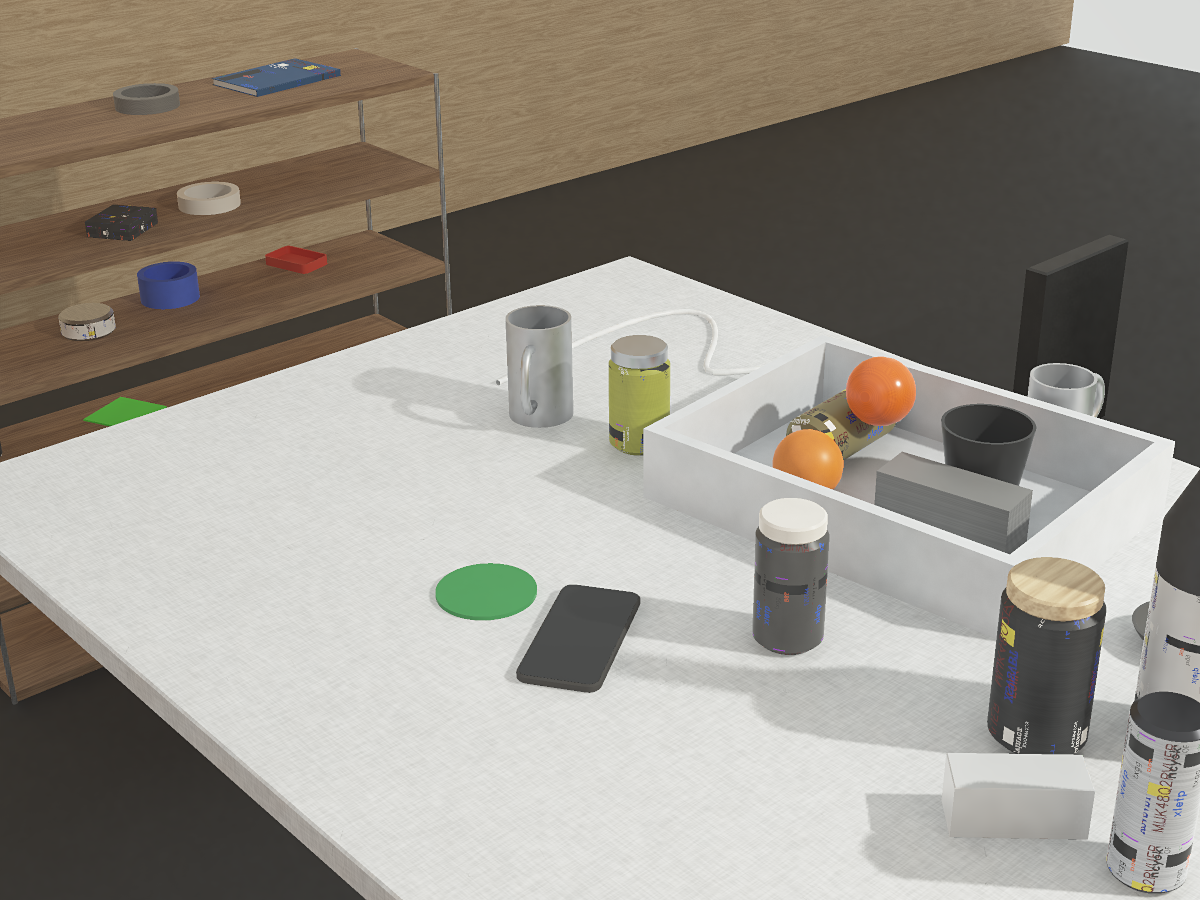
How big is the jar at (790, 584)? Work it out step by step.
Physical size ~ 13.0 cm
Edge pixels: (788, 654), (793, 498)
Size in pixels = sqrt((793 - 788)**2 + (654 - 498)**2) = 156 px
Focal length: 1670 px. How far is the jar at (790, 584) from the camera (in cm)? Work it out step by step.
Depth = focal length * physical size / size in pixels = 1670 * 13.0 / 156 = 139.2 cm
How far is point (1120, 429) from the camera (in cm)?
159.6
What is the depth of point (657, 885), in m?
1.147
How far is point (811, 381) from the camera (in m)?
1.794
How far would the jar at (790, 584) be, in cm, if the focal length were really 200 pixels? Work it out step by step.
Depth = focal length * physical size / size in pixels = 200 * 13.0 / 156 = 16.7 cm
